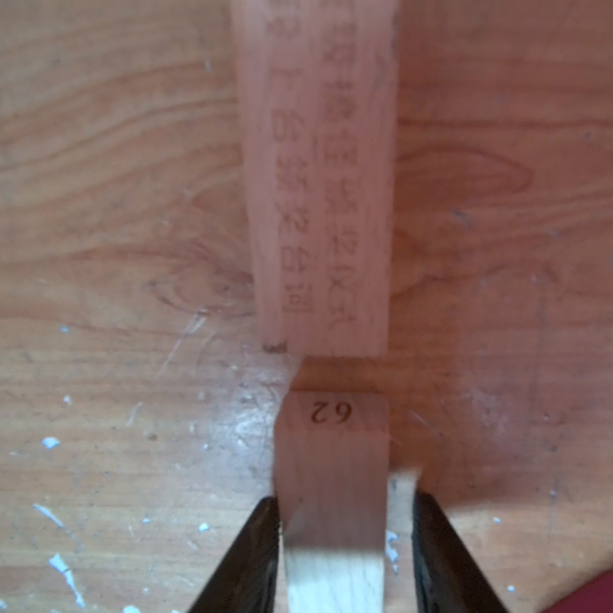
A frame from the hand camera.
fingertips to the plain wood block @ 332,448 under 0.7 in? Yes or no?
no

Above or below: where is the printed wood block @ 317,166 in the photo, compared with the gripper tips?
above

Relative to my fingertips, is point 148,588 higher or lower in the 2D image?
lower

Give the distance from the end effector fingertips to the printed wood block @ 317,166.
82 mm

